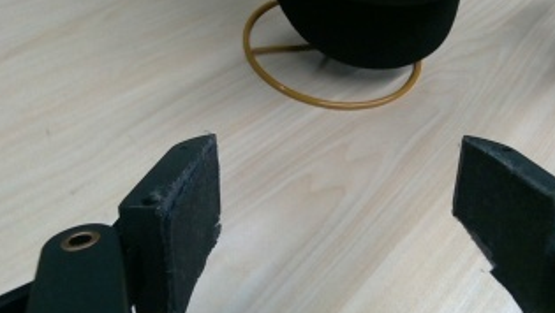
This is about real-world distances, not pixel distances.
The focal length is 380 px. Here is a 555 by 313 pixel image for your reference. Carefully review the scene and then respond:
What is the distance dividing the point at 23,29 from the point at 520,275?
0.380 meters

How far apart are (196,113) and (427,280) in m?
0.190

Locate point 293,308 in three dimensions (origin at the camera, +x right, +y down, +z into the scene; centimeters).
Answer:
(0.9, 8.1, 20.8)

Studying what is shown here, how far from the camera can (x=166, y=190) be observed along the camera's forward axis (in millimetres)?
75

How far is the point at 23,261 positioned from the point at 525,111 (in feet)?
1.208

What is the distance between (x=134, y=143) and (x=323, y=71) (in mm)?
158

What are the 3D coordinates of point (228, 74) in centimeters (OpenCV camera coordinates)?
(-3.9, -6.6, 30.7)

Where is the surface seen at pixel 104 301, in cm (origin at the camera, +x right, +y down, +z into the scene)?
(-2.3, 2.0, 5.5)

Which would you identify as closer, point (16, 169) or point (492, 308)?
point (492, 308)

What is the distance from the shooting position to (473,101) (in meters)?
0.309

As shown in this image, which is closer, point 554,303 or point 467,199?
point 554,303

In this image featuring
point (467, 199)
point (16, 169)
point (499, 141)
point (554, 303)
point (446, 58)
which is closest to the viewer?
point (554, 303)

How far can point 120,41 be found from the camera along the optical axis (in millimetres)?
323

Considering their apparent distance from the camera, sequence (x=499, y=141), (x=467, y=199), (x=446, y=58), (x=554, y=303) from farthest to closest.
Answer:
1. (x=446, y=58)
2. (x=499, y=141)
3. (x=467, y=199)
4. (x=554, y=303)

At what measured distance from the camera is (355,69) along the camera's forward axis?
1.054ft

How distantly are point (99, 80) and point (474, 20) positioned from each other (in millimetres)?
362

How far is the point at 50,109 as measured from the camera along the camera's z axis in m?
0.276

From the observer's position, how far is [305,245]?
0.229m

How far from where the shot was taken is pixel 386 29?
0.255 meters

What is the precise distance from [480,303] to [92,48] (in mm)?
332

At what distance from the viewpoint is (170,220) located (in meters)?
0.072

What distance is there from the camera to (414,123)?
290 millimetres
